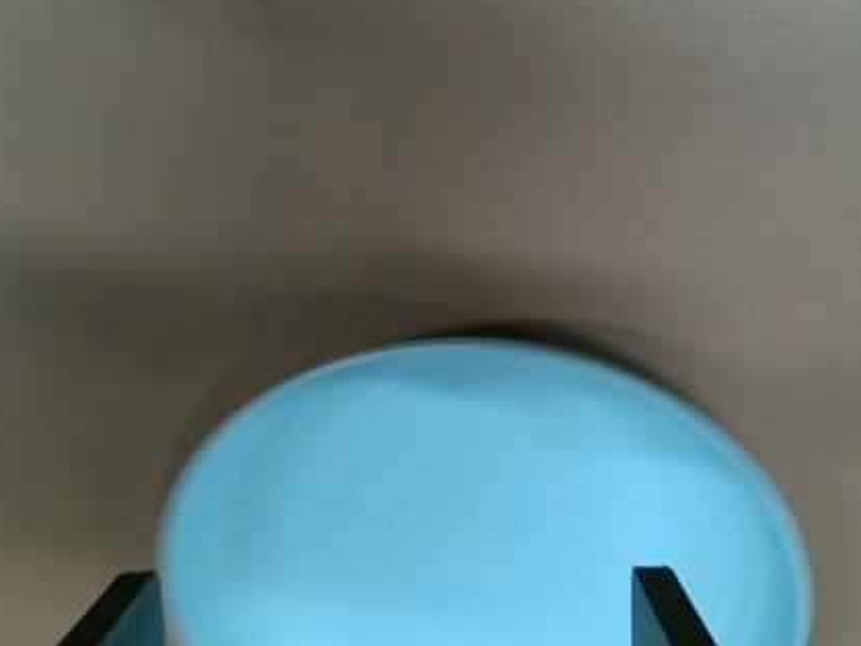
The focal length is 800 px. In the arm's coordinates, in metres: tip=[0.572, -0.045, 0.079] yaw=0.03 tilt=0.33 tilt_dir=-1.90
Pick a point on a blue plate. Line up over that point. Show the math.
Blue plate: pixel (403, 542)
Where the gripper would land: (445, 382)
Offset right in the picture ≈ -0.015 m
Offset up in the picture ≈ -0.063 m
Picture right, in the arm's axes = (cos(yaw), sin(yaw)) = (cos(0.03), sin(0.03)) = (1.000, 0.030)
Picture up, in the arm's axes = (-sin(yaw), cos(yaw)) = (-0.030, 1.000)
Move = offset right · picture right + offset up · picture up = -0.015 · (1.000, 0.030) + (-0.063) · (-0.030, 1.000) = (-0.013, -0.063) m
New position = tip + move = (0.572, -0.045) + (-0.013, -0.063) = (0.559, -0.108) m
Length of the move = √((-0.013)² + (-0.063)²) = 0.064 m
Lined up before the move (within 0.02 m)? 0.064 ≥ 0.02, so no
